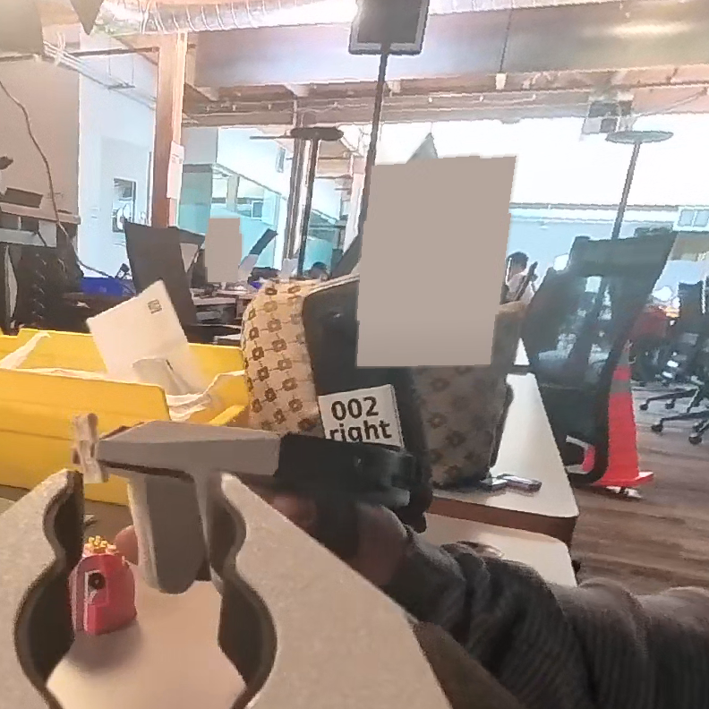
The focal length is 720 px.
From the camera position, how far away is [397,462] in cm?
28.6

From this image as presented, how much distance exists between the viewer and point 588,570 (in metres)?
2.66

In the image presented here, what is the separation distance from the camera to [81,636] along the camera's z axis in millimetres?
320

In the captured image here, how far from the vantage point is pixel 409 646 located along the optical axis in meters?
0.09

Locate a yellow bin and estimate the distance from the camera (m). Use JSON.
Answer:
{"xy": [4, 402], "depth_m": 0.532}

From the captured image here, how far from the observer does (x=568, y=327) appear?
2.54 meters

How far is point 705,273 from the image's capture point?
19.514 ft
